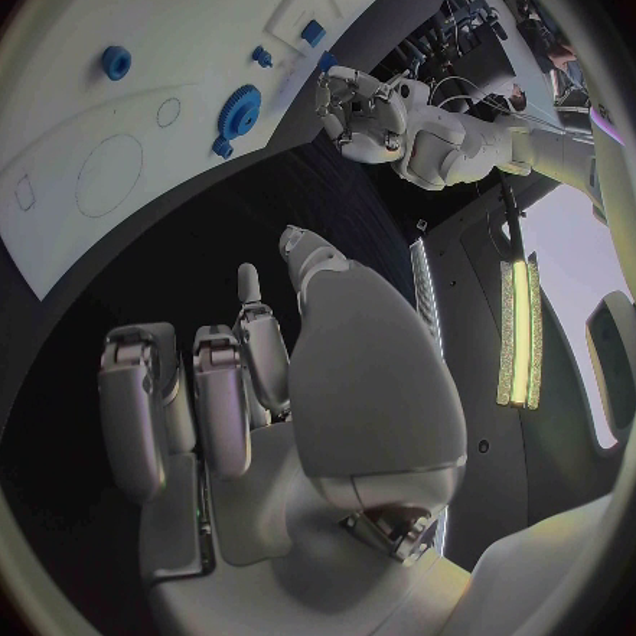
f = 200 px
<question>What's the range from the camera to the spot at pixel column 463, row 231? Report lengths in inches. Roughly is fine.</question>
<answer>approximately 71 in</answer>
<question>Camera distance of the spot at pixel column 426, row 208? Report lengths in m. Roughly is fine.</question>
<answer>approximately 2.22 m</answer>
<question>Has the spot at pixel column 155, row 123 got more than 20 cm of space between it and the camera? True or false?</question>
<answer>false</answer>
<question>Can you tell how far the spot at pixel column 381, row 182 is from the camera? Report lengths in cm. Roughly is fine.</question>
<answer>approximately 224 cm</answer>
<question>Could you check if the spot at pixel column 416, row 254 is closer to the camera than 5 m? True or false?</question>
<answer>true</answer>
